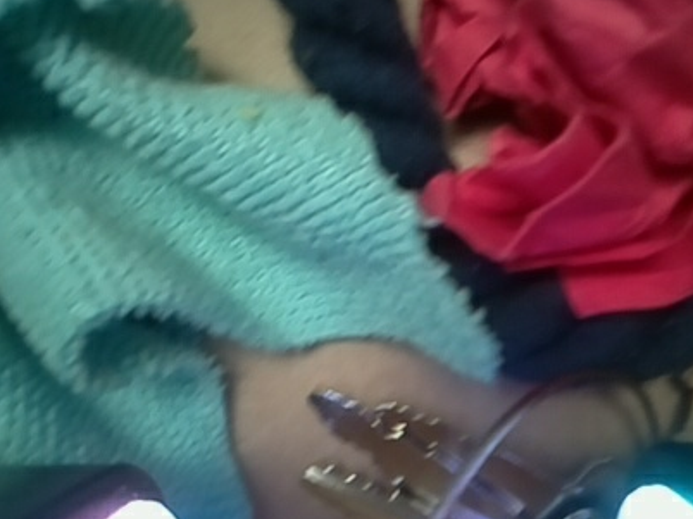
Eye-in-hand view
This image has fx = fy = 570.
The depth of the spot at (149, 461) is 75 millimetres.
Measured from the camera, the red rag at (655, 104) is 52 millimetres away.
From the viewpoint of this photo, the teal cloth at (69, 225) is 68 millimetres away.
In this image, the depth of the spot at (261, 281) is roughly 85 millimetres.
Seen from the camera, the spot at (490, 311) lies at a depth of 69 millimetres.
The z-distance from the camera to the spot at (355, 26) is 76 millimetres.
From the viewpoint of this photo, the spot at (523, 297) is 68 millimetres away.
